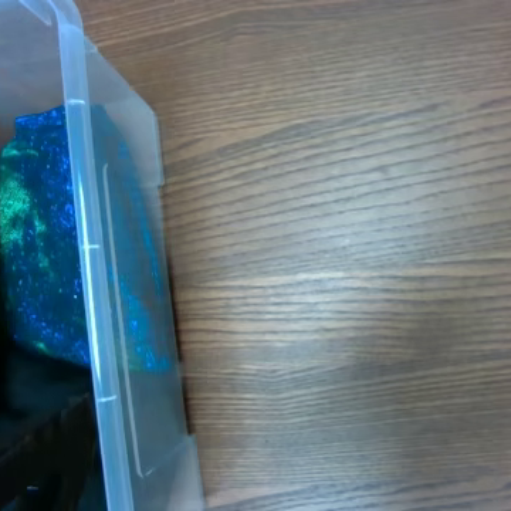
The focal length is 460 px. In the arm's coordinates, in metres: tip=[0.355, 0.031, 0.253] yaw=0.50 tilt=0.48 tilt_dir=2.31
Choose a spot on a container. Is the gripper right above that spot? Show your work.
Container: at (0, 57)
Going straight down, the gripper lands at: (350, 312)
Error right in the image ≈ -0.226 m
Error up in the image ≈ 0.172 m
Image right, in the arm's axes = (cos(yaw), sin(yaw)) = (cos(0.50), sin(0.50)) = (0.878, 0.479)
Image up, in the arm's axes = (-sin(yaw), cos(yaw)) = (-0.479, 0.878)
Move = error right × image right + error up × image up = -0.226 × (0.878, 0.479) + 0.172 × (-0.479, 0.878) = (-0.281, 0.043) m
Goal = tip + move = (0.355, 0.031) + (-0.281, 0.043) = (0.074, 0.074) m
Distance to move = √((-0.281)² + 0.043²) = 0.284 m
Lined up (within 0.02 m)? 0.284 ≥ 0.02, so no
